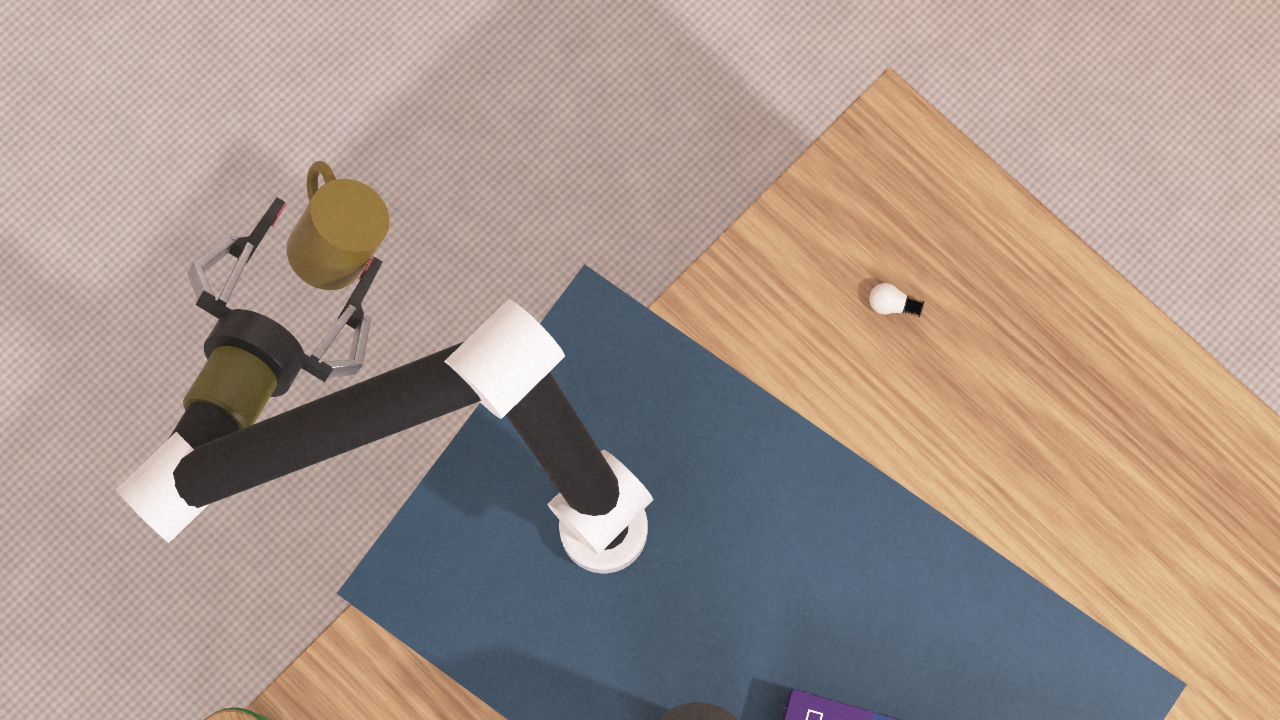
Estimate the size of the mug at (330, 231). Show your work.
Actual span ≈ 10.0 cm
Opposite edges: (304, 280), (358, 181)
Apparent span = sqrt((358 - 304)^2 + (280 - 181)^2) = 113 px
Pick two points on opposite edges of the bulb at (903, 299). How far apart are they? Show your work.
Actual span ≈ 5.1 cm
Opposite edges: (870, 297), (923, 301)
Apparent span = sqrt((923 - 870)^2 + (301 - 297)^2) = 53 px
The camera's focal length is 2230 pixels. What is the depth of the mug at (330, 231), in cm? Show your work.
Distance from the camera = focal length * actual span / apparent span = 2230 * 10.0 / 113 = 197.3 cm
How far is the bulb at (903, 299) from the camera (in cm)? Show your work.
Distance from the camera = focal length * actual span / apparent span = 2230 * 5.1 / 53 = 214.6 cm
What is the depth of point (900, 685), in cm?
200.5
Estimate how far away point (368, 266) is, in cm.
192.6
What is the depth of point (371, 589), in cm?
202.6
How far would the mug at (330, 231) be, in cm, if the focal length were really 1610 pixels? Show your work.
Distance from the camera = focal length * actual span / apparent span = 1610 * 10.0 / 113 = 142.5 cm
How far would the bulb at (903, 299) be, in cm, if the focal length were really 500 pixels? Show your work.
Distance from the camera = focal length * actual span / apparent span = 500 * 5.1 / 53 = 48.1 cm
